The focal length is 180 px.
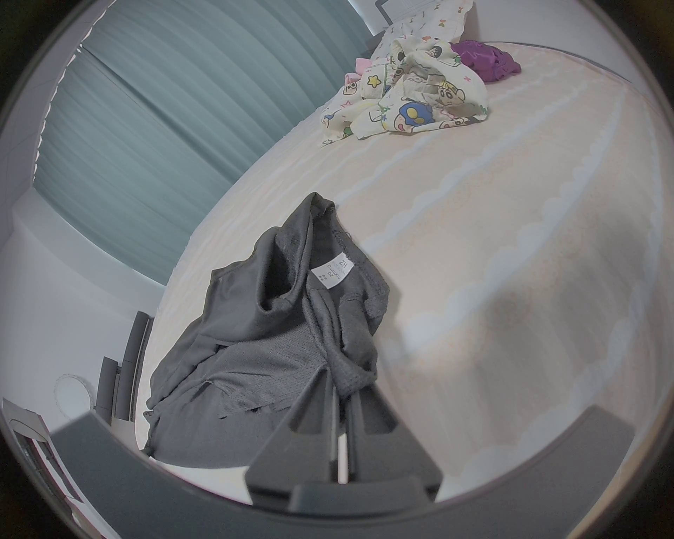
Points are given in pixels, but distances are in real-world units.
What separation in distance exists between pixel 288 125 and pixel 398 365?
1.61m

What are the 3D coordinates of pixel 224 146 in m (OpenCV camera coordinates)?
(-0.872, -0.953, 1.114)

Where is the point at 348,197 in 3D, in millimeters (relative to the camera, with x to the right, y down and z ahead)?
(13, -76, 185)

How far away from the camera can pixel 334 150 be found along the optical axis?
284 millimetres

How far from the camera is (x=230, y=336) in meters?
0.14

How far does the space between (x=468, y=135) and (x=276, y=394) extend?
28.1 centimetres

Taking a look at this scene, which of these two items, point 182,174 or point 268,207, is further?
point 182,174

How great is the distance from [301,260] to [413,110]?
0.694 feet

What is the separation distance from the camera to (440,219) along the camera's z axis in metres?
0.11

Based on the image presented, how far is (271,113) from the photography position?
1045 mm

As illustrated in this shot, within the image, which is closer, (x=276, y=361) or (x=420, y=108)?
(x=276, y=361)

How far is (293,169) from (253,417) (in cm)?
40.6

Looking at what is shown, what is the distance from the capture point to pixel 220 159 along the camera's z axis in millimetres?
1172

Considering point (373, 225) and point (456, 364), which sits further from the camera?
point (373, 225)

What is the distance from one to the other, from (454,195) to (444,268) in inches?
2.45

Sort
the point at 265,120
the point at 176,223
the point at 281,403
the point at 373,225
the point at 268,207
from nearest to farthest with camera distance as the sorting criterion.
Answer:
the point at 281,403
the point at 373,225
the point at 268,207
the point at 265,120
the point at 176,223

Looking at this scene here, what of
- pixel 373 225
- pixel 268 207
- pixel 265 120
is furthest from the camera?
pixel 265 120

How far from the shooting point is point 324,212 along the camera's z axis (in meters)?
0.17

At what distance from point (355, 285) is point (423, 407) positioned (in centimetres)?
7.8

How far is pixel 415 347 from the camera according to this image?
0.09 metres

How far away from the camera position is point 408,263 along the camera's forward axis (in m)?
0.11

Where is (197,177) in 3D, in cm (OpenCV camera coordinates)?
(-117.9, -77.1, 120.1)

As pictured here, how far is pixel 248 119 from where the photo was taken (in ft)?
3.36
